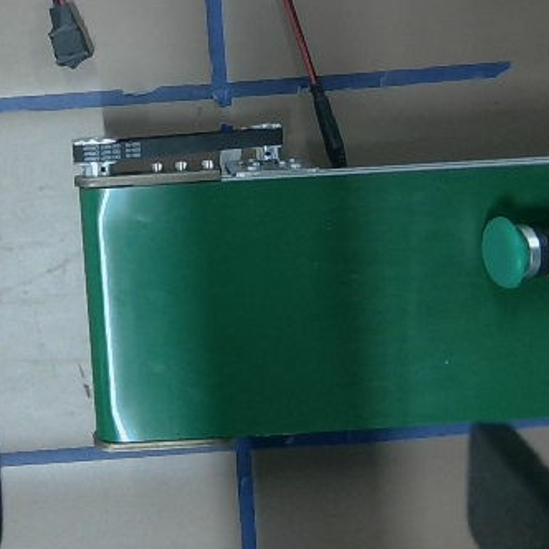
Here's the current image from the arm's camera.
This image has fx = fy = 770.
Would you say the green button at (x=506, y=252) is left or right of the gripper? right
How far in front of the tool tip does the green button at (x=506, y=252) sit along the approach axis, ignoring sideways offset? about 256mm
